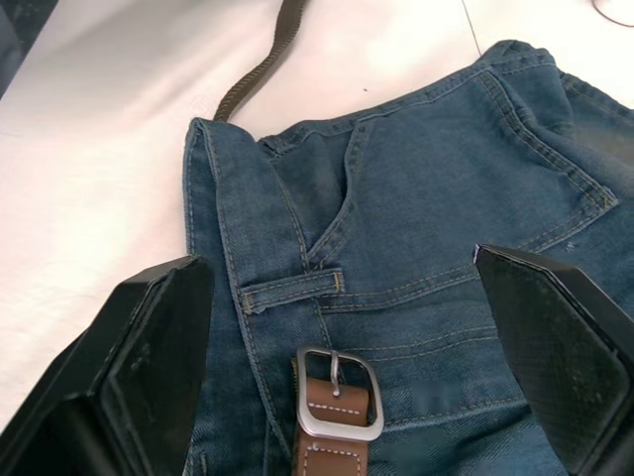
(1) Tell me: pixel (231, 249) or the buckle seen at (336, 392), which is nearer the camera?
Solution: buckle seen at (336, 392)
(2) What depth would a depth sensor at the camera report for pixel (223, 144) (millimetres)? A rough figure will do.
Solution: 232
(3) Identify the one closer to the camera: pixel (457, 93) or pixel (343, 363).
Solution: pixel (343, 363)
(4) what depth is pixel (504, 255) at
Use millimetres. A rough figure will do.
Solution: 87
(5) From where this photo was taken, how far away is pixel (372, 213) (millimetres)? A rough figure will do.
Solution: 249
